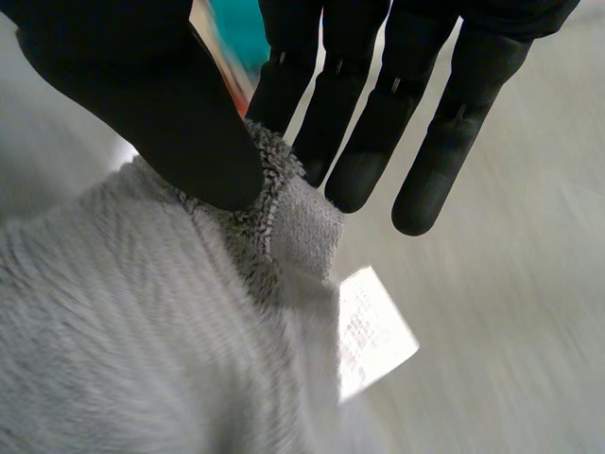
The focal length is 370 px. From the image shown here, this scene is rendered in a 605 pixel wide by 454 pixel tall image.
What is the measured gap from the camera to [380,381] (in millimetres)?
563

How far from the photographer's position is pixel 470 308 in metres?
0.571

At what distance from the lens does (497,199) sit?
637 mm

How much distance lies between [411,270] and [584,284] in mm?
245

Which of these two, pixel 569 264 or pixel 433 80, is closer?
pixel 569 264

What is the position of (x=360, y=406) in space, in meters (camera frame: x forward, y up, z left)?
(0.555, -0.273, -0.092)

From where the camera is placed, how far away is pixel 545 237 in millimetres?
585

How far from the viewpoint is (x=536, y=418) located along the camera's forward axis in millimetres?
485

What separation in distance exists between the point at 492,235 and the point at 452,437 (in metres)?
0.312

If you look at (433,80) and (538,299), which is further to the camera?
(433,80)

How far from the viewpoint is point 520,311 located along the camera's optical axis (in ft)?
1.798

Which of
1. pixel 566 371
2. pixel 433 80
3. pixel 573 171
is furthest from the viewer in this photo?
pixel 433 80

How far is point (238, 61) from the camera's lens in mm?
482

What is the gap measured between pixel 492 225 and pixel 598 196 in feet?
0.541

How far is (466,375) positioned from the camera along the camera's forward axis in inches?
20.93

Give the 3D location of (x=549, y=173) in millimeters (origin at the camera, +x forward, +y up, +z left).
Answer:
(631, 86, -428)

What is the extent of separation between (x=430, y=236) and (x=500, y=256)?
4.41 inches
